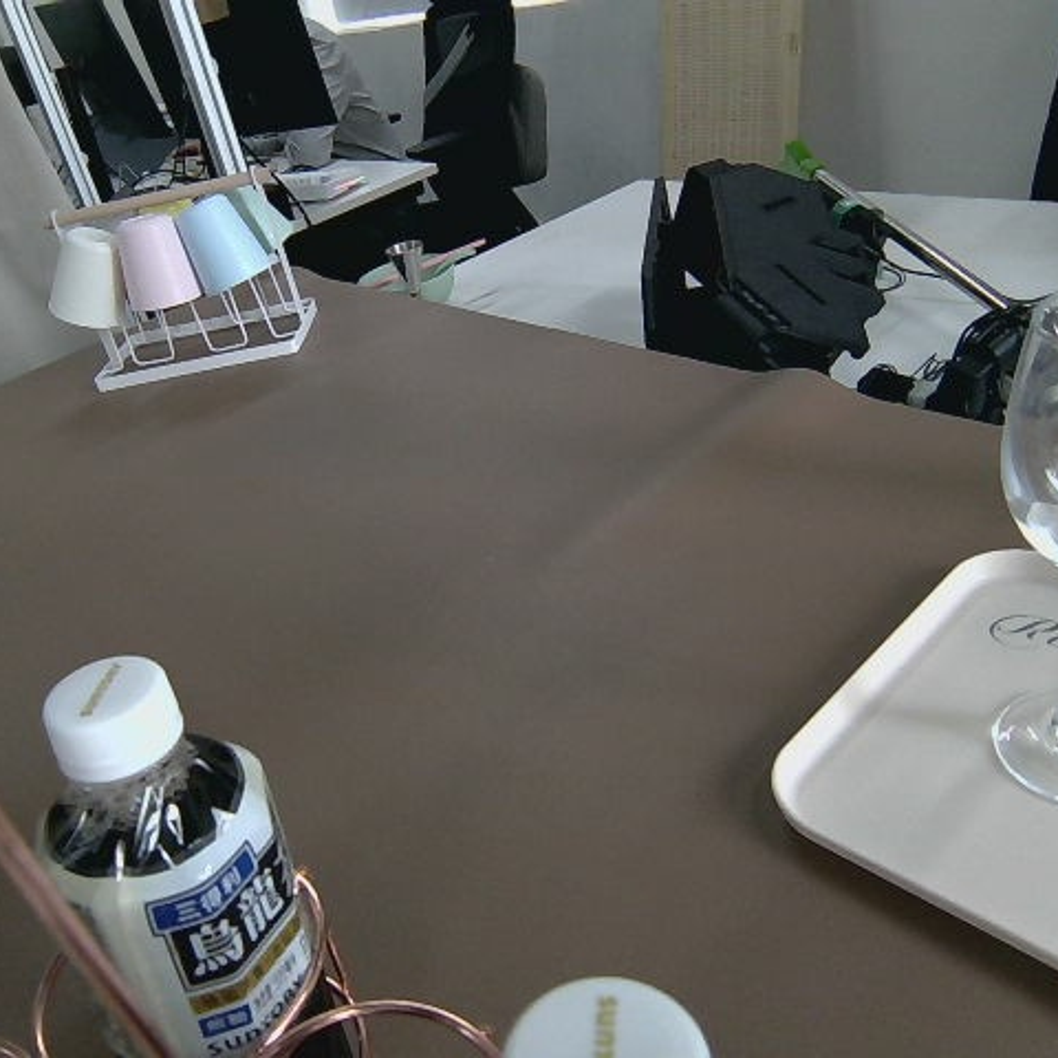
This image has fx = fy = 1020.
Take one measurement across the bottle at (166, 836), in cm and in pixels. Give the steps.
True span ≈ 11.2 cm
Endpoints: (62, 682), (284, 1009)
Span in pixels = √((284 − 62)² + (1009 − 682)²) = 395 px
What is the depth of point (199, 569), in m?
0.726
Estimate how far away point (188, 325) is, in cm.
117.8
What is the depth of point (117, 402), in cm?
105.8
